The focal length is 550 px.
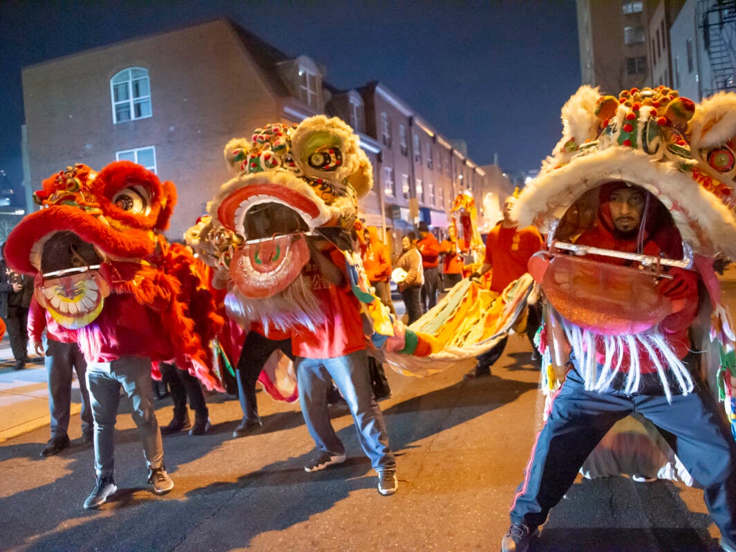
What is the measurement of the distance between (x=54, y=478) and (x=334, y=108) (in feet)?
67.3

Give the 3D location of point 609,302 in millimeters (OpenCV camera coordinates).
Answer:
(1057, 115, 2399)

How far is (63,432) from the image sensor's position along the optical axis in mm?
4895

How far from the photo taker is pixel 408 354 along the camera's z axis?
12.8 ft

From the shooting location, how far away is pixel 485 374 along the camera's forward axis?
6.49 metres

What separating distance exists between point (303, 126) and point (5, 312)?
6818 mm

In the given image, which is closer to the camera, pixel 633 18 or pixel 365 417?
pixel 365 417

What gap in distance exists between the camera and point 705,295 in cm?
243

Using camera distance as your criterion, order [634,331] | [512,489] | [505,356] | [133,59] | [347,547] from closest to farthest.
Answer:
[634,331] → [347,547] → [512,489] → [505,356] → [133,59]

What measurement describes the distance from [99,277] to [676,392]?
3299 mm

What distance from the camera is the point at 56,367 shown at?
4785 mm

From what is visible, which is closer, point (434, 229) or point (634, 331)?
point (634, 331)

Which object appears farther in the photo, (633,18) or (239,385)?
(633,18)

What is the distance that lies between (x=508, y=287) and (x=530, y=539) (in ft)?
10.2

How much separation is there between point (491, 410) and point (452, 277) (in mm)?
5903

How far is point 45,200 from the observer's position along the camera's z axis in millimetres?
3533

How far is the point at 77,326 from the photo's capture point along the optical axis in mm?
3509

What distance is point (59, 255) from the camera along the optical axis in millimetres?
3563

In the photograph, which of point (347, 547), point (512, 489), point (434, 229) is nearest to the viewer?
point (347, 547)

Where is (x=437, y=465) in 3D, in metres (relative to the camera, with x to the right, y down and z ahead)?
(0.49, 1.35, 3.91)

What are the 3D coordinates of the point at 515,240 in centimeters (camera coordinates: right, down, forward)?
(149, -36, 554)

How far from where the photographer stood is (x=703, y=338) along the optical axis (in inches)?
96.4

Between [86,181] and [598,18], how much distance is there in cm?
4538
